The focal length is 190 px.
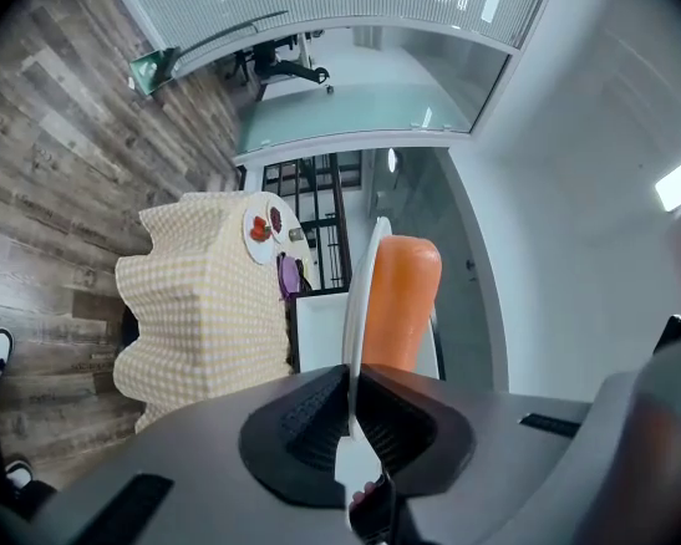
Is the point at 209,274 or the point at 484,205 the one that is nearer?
the point at 209,274

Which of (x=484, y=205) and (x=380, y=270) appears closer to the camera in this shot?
(x=380, y=270)

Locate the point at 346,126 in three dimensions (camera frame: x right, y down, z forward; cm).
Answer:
(3.7, -118.3, 129.2)

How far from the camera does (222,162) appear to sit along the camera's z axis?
1.24m

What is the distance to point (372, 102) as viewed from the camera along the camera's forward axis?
1346mm

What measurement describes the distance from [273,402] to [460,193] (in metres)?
1.82

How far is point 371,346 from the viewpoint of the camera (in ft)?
0.36

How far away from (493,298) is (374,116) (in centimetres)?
172.9

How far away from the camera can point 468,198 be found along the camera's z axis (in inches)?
49.98

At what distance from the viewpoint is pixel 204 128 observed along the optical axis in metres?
0.99

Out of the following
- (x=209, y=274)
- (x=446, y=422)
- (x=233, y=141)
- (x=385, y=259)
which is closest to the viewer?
(x=446, y=422)

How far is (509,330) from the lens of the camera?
0.99 m

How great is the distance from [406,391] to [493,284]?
147.7cm

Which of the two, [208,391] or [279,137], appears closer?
[208,391]

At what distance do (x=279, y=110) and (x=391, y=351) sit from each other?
2.17 metres

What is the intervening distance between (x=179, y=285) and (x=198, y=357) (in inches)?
4.57

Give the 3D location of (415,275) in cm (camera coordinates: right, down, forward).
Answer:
(4.1, 0.2, 9.9)

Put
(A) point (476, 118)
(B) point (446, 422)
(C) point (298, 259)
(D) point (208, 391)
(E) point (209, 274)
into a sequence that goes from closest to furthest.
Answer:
(B) point (446, 422) < (D) point (208, 391) < (E) point (209, 274) < (C) point (298, 259) < (A) point (476, 118)

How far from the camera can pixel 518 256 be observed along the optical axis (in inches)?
43.90

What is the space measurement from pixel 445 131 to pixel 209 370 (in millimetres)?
1972

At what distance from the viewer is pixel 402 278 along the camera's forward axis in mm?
100

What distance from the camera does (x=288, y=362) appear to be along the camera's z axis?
0.51 m

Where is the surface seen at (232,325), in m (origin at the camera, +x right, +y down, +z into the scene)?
(-0.196, 0.095, 0.310)
